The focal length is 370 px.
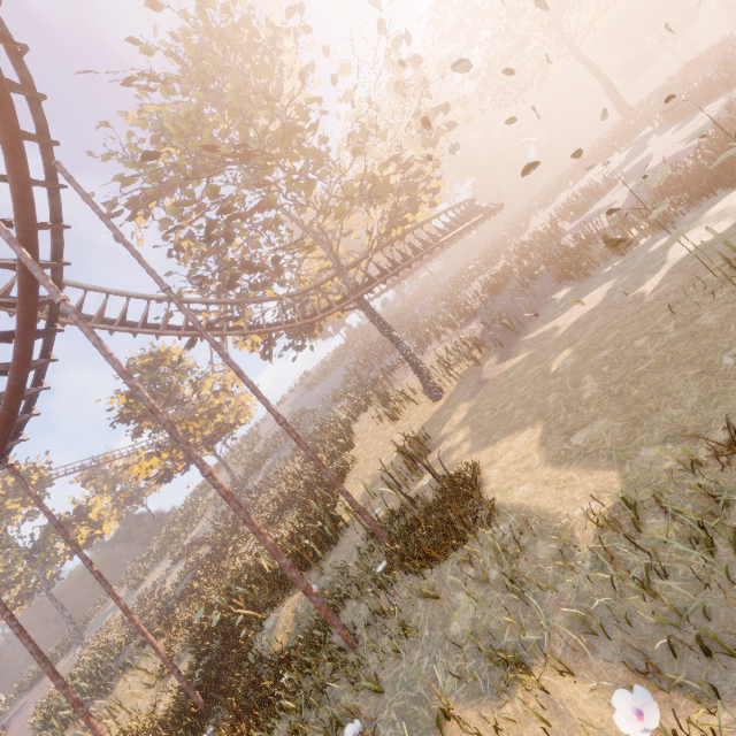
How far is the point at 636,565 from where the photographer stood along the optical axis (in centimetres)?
388

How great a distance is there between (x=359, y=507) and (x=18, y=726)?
43.8 m

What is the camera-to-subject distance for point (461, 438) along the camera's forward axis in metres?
11.6

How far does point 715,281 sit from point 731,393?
3707 mm

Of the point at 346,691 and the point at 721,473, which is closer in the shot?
the point at 721,473

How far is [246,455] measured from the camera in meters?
49.8

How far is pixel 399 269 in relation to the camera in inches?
752

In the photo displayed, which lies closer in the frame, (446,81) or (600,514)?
(600,514)

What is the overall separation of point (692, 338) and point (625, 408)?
64.7 inches

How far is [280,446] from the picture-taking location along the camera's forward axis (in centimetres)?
4316

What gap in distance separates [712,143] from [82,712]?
28054 mm

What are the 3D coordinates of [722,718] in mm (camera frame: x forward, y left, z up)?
(2641, -2546, -2513)

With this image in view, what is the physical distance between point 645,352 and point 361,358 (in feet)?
126

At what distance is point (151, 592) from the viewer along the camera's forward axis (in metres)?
34.0

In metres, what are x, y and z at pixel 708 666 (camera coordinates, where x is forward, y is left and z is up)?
(2.85, -2.64, -2.31)

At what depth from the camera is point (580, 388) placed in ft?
25.8

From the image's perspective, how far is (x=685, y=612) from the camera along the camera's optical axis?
3.01 m

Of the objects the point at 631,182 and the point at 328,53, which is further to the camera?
the point at 631,182

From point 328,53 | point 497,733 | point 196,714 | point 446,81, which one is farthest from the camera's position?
point 446,81

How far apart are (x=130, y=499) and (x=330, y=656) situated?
5697 cm

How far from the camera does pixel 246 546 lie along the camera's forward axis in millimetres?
23109

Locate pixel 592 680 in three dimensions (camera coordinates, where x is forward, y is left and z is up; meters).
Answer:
(3.35, -2.05, -2.84)

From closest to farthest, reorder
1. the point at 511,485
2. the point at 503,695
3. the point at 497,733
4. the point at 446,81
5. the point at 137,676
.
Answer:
1. the point at 497,733
2. the point at 503,695
3. the point at 511,485
4. the point at 137,676
5. the point at 446,81
